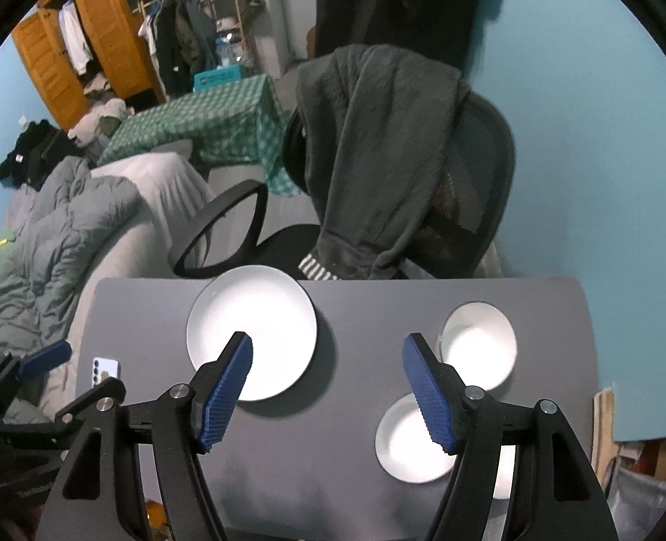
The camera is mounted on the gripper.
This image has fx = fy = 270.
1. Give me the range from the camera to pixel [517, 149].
520 mm
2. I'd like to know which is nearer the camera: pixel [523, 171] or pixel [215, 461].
Pixel [215, 461]
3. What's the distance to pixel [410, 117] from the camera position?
347 mm
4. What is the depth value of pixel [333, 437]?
291 mm
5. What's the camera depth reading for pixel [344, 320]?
356 mm
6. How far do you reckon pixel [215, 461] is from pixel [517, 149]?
863 mm
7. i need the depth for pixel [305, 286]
378 mm
